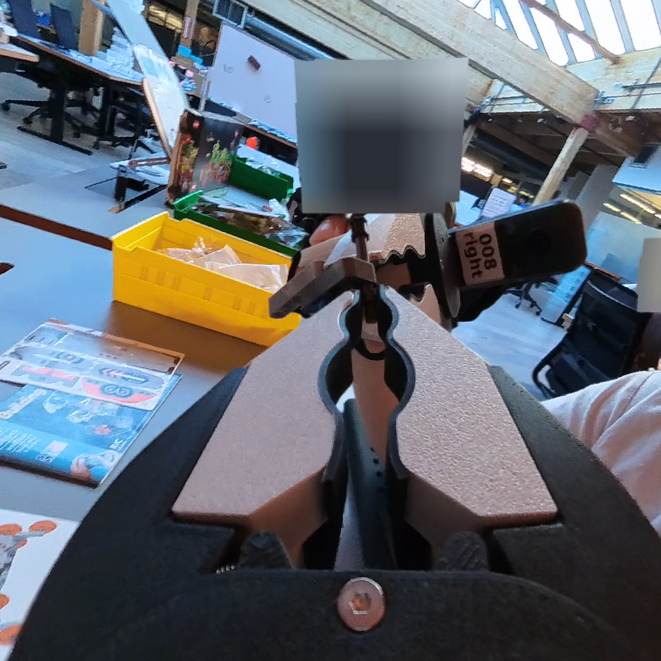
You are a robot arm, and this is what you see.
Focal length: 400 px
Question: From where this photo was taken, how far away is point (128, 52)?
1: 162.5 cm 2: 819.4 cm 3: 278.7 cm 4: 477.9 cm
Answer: 4

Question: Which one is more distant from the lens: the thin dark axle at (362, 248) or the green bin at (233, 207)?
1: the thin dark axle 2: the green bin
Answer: 2

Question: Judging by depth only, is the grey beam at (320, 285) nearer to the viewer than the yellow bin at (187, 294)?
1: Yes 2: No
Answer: 1

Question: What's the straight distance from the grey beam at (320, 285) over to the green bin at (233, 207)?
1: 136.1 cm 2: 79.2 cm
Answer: 2

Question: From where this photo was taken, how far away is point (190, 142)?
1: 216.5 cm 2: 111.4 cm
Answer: 2

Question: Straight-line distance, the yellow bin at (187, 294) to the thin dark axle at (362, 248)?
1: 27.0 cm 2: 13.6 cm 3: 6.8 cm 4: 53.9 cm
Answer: 4

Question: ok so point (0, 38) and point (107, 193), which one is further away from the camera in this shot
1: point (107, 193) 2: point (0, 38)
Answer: 2

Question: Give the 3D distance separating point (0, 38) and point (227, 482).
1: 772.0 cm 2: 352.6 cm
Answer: 2

